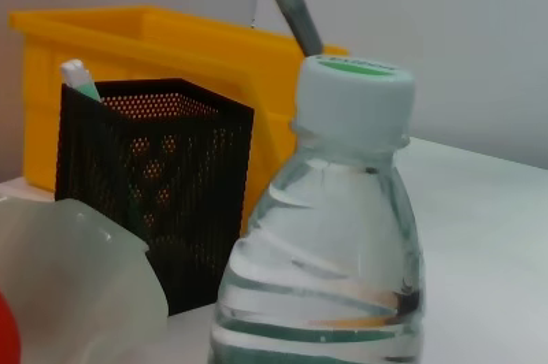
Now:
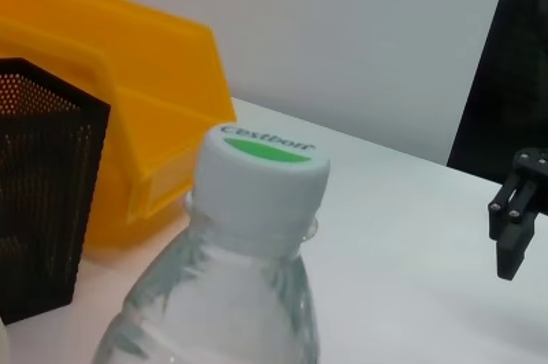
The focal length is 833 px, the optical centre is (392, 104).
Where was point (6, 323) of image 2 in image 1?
[176, 314]
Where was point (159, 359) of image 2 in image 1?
[273, 256]
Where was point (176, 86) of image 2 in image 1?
hidden
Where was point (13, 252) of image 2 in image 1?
[177, 245]
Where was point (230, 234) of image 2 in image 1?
[329, 143]
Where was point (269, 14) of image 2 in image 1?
[410, 47]
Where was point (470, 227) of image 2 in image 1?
out of view
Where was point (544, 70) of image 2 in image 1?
out of view
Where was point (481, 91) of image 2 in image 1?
out of view
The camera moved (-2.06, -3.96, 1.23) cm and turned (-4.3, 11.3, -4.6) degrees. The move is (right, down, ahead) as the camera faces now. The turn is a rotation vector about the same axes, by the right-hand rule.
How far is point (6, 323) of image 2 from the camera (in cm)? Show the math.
In image 1: (176, 314)
Lens distortion: small
Corrected for the turn = (176, 314) rotated by (4.3, -11.3, 4.6) degrees = (-21, 236)
Parallax in y = 236 - 323 = -87 px
Pixels from centre = 236 - 104 = 132 px
Depth = (focal length × move down - pixels from centre × move ahead) / parallax = (833 × (-3.96) - 132 × 1.23) / (-87) = (-3298.68 - 162.36) / (-87) = -3461.04 / (-87) = 39.8 cm
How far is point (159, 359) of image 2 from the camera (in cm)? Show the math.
In image 1: (273, 256)
Lens distortion: small
Corrected for the turn = (273, 256) rotated by (4.3, -11.3, 4.6) degrees = (90, 181)
Parallax in y = 181 - 359 = -178 px
Pixels from centre = 181 - 104 = 77 px
Depth = (focal length × move down - pixels from centre × move ahead) / parallax = (833 × (-3.96) - 77 × 1.23) / (-178) = (-3298.68 - 94.71) / (-178) = -3393.39 / (-178) = 19.1 cm
